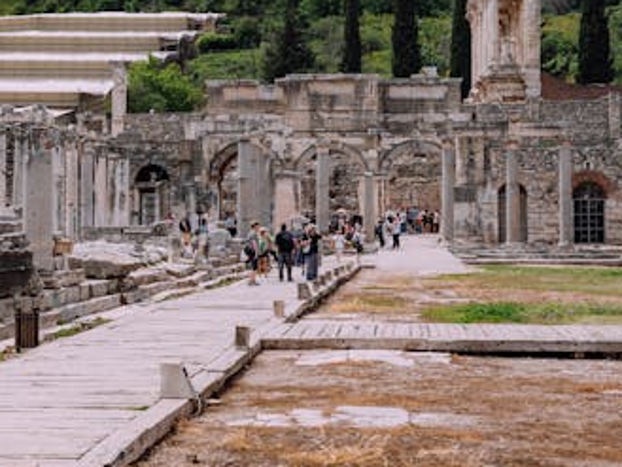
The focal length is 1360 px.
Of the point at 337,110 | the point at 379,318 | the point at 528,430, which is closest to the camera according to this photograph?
the point at 528,430

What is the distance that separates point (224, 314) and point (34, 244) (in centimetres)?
342

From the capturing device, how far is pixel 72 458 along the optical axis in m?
8.56

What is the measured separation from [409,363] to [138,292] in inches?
405

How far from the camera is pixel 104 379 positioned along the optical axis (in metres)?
12.3

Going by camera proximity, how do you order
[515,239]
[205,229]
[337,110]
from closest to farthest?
1. [205,229]
2. [515,239]
3. [337,110]

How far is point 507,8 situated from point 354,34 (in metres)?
16.1

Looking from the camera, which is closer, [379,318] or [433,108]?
[379,318]

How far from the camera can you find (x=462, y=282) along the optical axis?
30.0 meters

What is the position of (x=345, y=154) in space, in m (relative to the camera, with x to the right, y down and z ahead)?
(1.70, -3.98, 68.24)

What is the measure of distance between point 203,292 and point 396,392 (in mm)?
14225

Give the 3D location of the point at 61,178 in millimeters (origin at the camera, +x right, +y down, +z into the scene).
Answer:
(-8511, -1868, 46340)

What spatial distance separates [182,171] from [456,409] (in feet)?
170

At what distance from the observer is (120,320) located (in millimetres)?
18882

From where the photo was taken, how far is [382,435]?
392 inches

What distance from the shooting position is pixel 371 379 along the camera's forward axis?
13.3m

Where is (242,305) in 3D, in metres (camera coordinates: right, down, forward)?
(-1.10, 1.15, 22.01)

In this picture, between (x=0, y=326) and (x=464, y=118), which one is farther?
(x=464, y=118)

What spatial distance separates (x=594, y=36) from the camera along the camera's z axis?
73388 mm

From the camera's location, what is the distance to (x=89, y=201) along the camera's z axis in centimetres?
4930

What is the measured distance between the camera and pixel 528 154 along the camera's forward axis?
56.3 metres

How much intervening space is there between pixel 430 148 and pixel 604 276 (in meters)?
33.8
